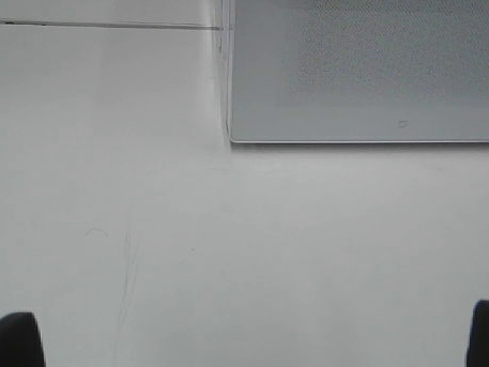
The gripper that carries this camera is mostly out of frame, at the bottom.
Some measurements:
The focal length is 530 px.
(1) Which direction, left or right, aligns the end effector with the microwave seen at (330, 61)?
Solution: Right.
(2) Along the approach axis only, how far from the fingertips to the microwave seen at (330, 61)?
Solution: Approximately 38.6 centimeters.
